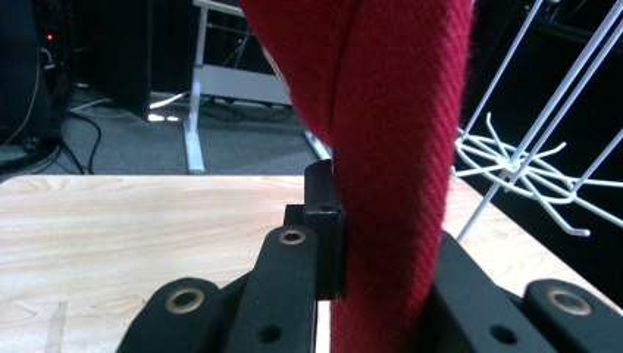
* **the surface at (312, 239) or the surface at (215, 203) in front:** the surface at (312, 239)
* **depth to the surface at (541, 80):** 121.0 centimeters
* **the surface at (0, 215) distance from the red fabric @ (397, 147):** 42.2 centimeters
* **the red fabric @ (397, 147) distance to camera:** 6.3 centimeters
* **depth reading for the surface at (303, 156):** 180.8 centimeters
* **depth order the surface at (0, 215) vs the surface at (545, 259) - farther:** the surface at (545, 259)
